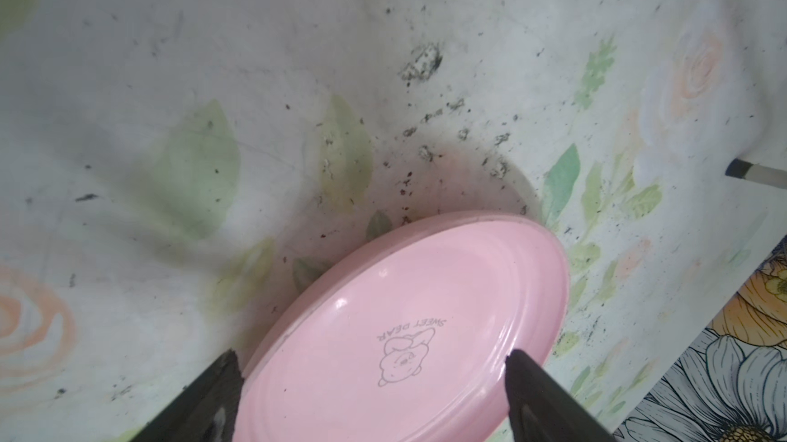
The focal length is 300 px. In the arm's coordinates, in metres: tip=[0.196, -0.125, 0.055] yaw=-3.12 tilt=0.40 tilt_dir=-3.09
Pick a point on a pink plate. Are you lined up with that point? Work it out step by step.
Pink plate: pixel (375, 394)
Going straight down, the gripper lands at: (334, 273)
Offset right in the image ≈ 0.015 m
Offset up in the image ≈ -0.079 m
Image right, in the arm's axes = (cos(yaw), sin(yaw)) = (cos(-3.12), sin(-3.12)) = (-1.000, -0.022)
Image up, in the arm's axes = (-sin(yaw), cos(yaw)) = (0.022, -1.000)
Move = offset right × image right + offset up × image up = 0.015 × (-1.000, -0.022) + (-0.079) × (0.022, -1.000) = (-0.017, 0.079) m
New position = tip + move = (0.196, -0.125) + (-0.017, 0.079) = (0.179, -0.046) m
Distance to move = √((-0.017)² + 0.079²) = 0.081 m
Lined up (within 0.02 m)? 0.081 ≥ 0.02, so no
